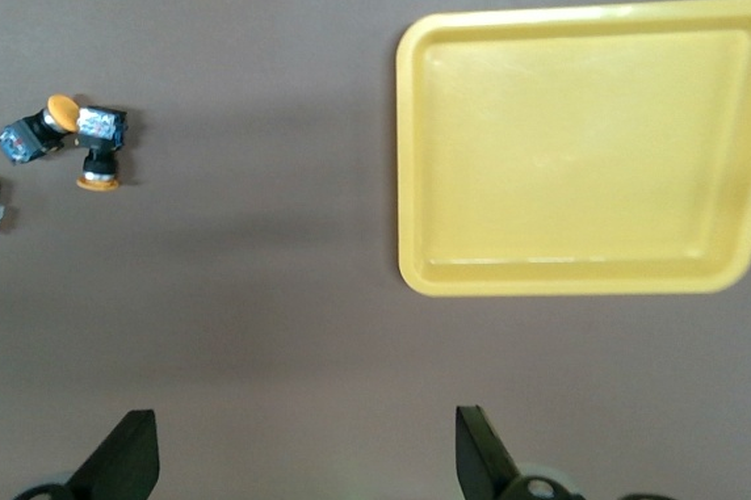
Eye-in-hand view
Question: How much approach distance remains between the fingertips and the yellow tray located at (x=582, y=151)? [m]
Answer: Approx. 0.325 m.

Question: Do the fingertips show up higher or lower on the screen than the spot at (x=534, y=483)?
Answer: The fingertips are higher in the photo.

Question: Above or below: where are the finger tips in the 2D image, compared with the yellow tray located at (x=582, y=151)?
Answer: The finger tips appear below the yellow tray located at (x=582, y=151) in the 2D image.

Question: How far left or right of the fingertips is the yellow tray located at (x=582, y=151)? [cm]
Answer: From here, 24.2 cm to the right.

